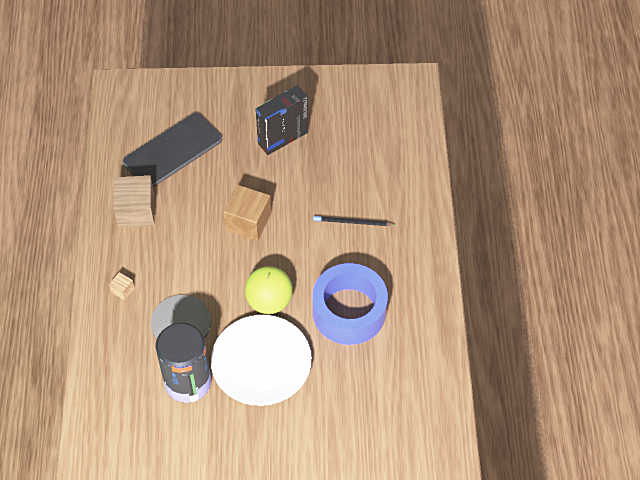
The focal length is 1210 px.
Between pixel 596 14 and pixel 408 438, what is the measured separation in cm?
158.9

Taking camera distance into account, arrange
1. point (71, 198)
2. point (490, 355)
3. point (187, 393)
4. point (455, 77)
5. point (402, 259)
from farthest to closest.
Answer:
1. point (455, 77)
2. point (71, 198)
3. point (490, 355)
4. point (402, 259)
5. point (187, 393)

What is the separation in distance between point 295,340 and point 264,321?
0.176ft

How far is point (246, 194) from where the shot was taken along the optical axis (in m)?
1.818

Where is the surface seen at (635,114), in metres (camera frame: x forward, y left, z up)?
(2.758, -0.720, 0.286)

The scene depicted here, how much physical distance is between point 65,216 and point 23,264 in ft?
0.465

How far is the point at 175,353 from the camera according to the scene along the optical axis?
160.1cm

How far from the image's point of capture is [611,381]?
94.69 inches

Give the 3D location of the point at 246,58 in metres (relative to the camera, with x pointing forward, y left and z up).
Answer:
(2.841, 0.173, 0.426)

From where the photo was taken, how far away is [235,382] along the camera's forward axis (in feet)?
5.591

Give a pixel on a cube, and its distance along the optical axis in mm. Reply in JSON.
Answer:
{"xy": [121, 286], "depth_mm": 1766}

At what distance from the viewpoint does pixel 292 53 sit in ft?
9.348

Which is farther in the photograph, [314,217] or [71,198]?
[71,198]

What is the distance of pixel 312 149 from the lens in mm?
1928

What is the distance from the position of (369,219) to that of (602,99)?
44.26 inches

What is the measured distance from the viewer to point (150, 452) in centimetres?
165.7

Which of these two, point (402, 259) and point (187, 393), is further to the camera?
point (402, 259)

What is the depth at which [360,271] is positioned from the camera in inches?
69.06
